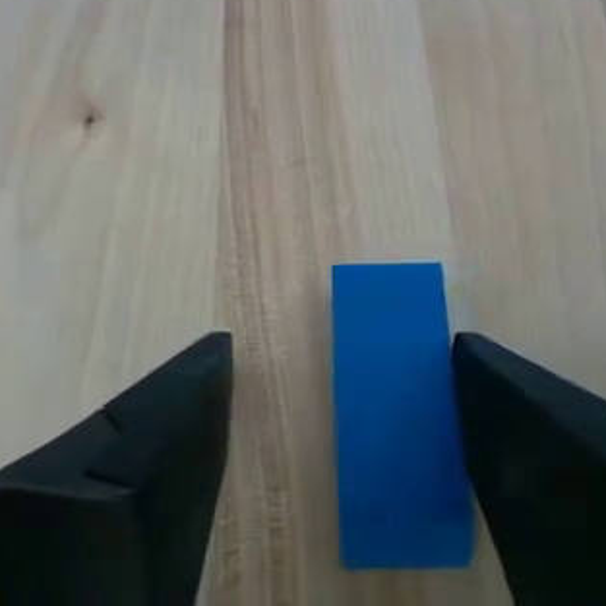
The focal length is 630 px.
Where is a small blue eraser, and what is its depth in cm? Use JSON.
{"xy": [397, 415], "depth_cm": 10.1}
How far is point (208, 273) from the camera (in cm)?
12.4
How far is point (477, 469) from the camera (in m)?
0.095
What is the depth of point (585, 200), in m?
0.129
